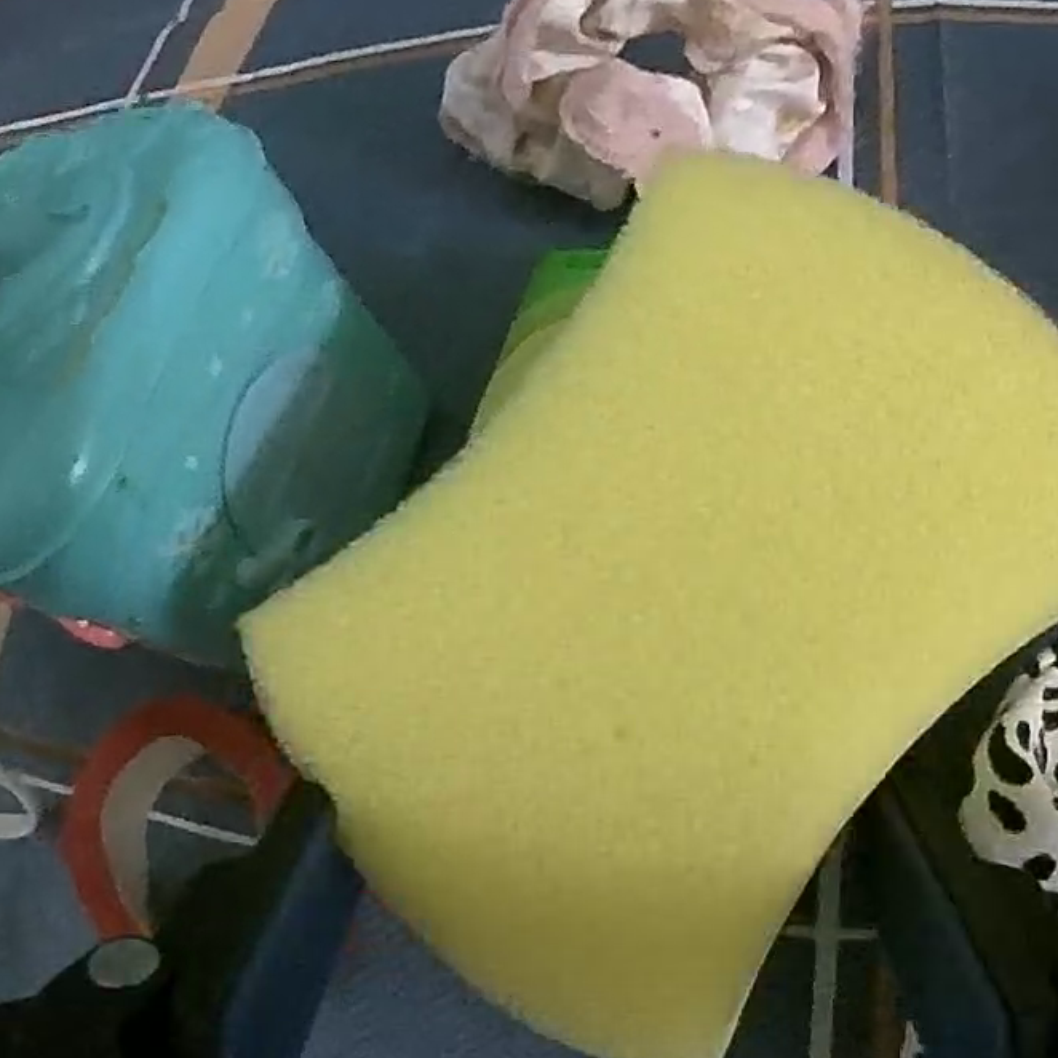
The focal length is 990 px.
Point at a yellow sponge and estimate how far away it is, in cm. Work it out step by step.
Position in the image: (803, 470)
Edges: (492, 419), (889, 763)
Size in the image = sqrt((889 - 492)^2 + (763 - 419)^2) = 525 px
Physical size: about 5.7 cm
Depth = focal length * physical size / size in the image = 990 * 5.7 / 525 = 10.7 cm
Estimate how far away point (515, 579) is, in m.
0.10
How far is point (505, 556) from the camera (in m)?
0.10
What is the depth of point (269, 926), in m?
0.08
